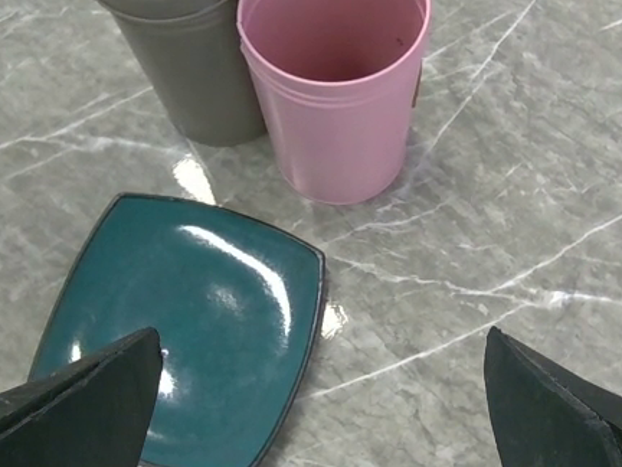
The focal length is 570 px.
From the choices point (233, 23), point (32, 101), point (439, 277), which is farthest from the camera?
point (32, 101)

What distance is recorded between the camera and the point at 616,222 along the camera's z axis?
1.394 feet

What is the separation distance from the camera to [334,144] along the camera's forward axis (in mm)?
360

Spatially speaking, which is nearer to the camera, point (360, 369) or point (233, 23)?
point (233, 23)

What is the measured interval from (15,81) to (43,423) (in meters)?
0.49

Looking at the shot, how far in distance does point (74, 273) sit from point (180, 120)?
14.0 centimetres

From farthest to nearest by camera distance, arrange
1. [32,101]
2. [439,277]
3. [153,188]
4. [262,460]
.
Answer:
1. [32,101]
2. [153,188]
3. [439,277]
4. [262,460]

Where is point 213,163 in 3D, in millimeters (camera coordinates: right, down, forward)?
(-78, -56, 467)

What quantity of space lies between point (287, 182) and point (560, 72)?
24.7cm

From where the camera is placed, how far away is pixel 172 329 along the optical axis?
0.41 metres

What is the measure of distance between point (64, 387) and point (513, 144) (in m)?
0.42

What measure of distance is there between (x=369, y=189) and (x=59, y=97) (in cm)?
28.0

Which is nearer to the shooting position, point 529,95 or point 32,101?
point 529,95

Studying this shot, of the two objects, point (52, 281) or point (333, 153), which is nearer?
point (333, 153)

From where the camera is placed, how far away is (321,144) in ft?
1.19

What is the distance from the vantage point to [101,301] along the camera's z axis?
416 millimetres

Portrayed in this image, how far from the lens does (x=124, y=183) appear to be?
46.7cm

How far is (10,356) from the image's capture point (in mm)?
426

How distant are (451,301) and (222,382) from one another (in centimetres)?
17.5

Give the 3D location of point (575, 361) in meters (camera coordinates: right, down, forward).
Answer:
(0.190, 0.091, 0.392)

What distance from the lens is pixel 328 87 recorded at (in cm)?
30.7

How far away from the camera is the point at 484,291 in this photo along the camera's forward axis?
414 mm

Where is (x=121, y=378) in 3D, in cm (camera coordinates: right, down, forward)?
(-4.2, 3.2, 12.5)
